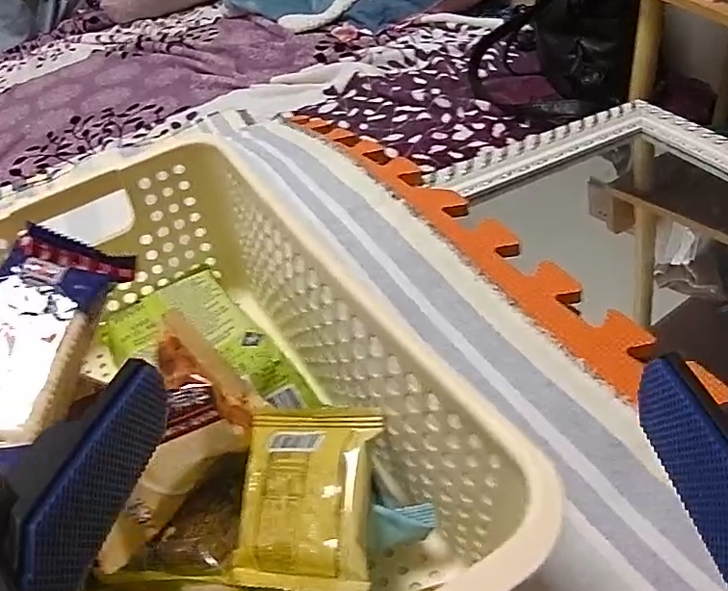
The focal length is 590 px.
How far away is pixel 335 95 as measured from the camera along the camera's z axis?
83.1cm

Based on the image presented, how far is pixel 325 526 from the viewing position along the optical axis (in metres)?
0.199

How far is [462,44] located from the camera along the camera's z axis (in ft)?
3.052

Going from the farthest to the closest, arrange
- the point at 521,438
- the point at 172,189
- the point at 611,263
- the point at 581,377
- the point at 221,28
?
the point at 221,28 → the point at 611,263 → the point at 172,189 → the point at 581,377 → the point at 521,438

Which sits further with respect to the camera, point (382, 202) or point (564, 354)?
point (382, 202)

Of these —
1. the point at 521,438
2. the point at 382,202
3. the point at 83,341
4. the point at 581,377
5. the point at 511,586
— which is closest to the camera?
the point at 511,586

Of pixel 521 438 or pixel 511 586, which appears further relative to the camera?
pixel 521 438

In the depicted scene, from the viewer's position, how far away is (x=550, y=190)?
1.492ft

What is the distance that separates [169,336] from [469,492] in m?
0.140

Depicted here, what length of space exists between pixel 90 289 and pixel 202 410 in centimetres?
6.2

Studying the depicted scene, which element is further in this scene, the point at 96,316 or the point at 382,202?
the point at 382,202

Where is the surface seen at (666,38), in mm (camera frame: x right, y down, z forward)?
(481, -393, 784)

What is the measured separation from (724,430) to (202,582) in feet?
0.625

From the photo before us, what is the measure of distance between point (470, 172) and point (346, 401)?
28.5 centimetres

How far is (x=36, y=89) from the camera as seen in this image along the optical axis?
40.31 inches

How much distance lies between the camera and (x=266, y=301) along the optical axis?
0.337 m

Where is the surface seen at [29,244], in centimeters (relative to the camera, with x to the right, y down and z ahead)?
(-13.2, -1.5, 20.8)

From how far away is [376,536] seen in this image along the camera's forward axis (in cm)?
20.9

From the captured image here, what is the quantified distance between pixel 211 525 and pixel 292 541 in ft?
0.112

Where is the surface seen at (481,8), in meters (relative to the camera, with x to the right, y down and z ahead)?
(0.243, -0.591, 1.107)

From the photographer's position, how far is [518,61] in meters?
0.835

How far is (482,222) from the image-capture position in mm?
411

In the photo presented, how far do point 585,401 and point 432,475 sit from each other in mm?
110
